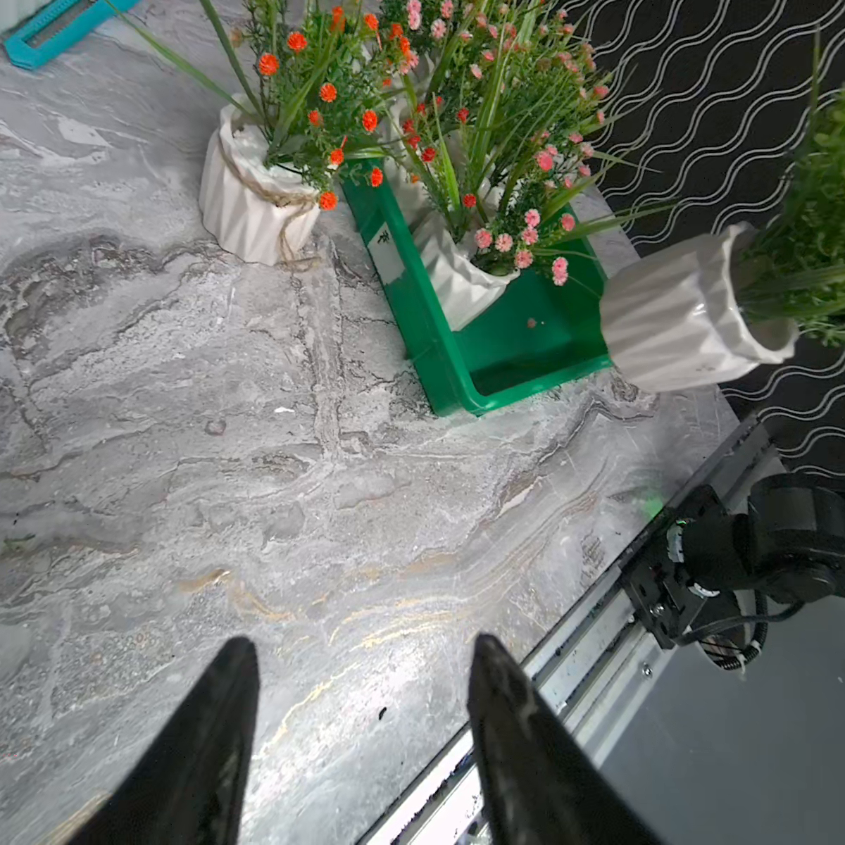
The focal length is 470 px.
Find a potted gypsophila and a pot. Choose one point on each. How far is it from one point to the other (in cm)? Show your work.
Potted gypsophila: at (295, 136), depth ≈ 29.9 cm
Pot: at (680, 339), depth ≈ 29.9 cm
Gap across the image ≈ 27.1 cm
Depth gap = 29.9 - 29.9 = 0.0 cm
Total distance = √(gap across the image² + depth gap²) = √(27.1² + 0.0²) = 27.1 cm
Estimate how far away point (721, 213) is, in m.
0.626
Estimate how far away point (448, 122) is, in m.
0.351
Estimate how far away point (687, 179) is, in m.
0.645
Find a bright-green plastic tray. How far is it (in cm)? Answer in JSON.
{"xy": [497, 362], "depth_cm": 46.3}
